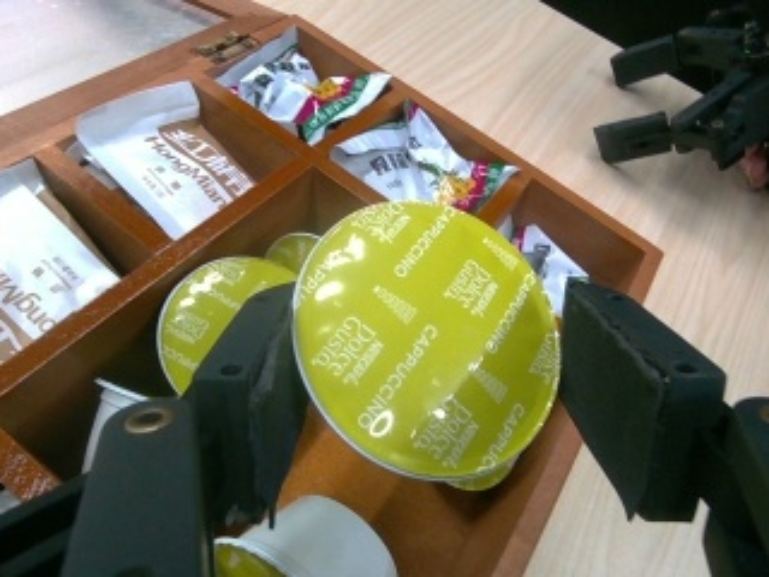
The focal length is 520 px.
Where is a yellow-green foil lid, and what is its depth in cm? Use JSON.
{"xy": [210, 294], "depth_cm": 15.8}
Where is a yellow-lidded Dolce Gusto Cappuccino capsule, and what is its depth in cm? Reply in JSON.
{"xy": [424, 330], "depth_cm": 9.5}
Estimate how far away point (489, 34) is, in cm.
38.0
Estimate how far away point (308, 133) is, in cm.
20.3
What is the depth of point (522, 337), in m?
0.098
